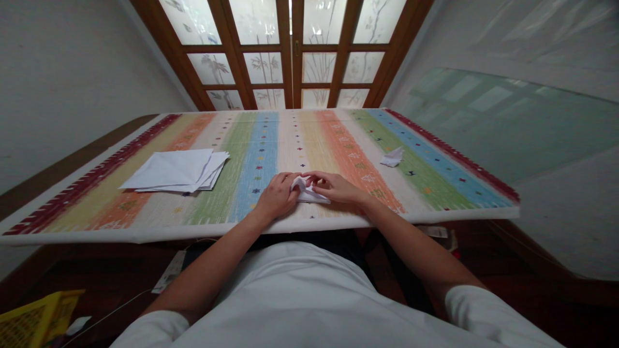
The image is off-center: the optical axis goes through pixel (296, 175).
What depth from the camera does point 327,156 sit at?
21.73 inches

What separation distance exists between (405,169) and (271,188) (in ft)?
1.49

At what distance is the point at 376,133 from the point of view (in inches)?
27.05

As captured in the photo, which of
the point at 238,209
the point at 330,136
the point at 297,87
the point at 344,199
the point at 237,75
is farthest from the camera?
the point at 297,87

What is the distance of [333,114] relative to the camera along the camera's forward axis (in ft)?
2.76

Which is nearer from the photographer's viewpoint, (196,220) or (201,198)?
(196,220)

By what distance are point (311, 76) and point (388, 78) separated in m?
0.93

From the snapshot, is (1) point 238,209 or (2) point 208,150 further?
(2) point 208,150

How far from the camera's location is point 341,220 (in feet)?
1.19

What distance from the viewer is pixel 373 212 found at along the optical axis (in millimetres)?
327

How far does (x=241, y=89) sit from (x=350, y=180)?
87.79 inches

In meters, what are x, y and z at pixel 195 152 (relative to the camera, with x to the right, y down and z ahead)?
(-0.371, -0.111, 0.551)

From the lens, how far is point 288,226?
0.35 m

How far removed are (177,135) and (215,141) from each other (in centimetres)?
20.3

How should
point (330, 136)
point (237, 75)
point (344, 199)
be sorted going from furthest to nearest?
point (237, 75), point (330, 136), point (344, 199)

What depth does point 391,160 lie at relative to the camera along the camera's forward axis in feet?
1.64

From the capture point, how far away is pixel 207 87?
189.4 centimetres

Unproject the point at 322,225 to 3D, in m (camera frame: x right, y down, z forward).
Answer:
(0.064, 0.160, 0.358)

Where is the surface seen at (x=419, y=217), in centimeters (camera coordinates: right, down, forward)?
(30.8, 14.2, 37.5)

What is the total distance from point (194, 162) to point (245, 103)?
205.6 centimetres

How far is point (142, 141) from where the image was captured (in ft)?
2.13

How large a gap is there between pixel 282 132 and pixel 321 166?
31.7 centimetres

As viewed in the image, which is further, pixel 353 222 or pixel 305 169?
pixel 305 169
